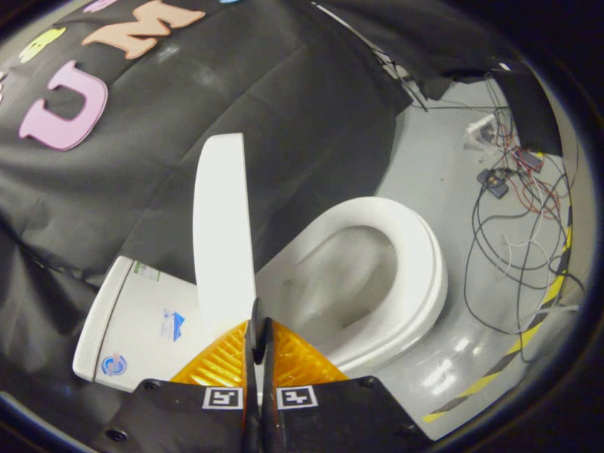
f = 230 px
Input: Of the spot at <291, 167> and the spot at <299, 248>, which one is farther from the camera? Return JSON.
Output: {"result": "spot at <291, 167>"}
Input: The spot at <182, 292> or the spot at <104, 354>: which one is nearer the camera? Return JSON.
Output: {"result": "spot at <104, 354>"}
Input: How far do you reckon the spot at <347, 78> is from the spot at <299, 248>? [centimetres] Return JSON.
Output: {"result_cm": 74.9}
Input: How far is the spot at <361, 144> from where the picture was taken? [centimetres] Return JSON.
Output: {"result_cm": 81.1}
Input: How far back from the lens is the spot at <291, 79>? [centimetres] Return JSON.
Output: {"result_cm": 60.2}
Input: I want to know how far the spot at <347, 78> is from the camera. [centimetres] Return JSON.
Output: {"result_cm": 69.1}
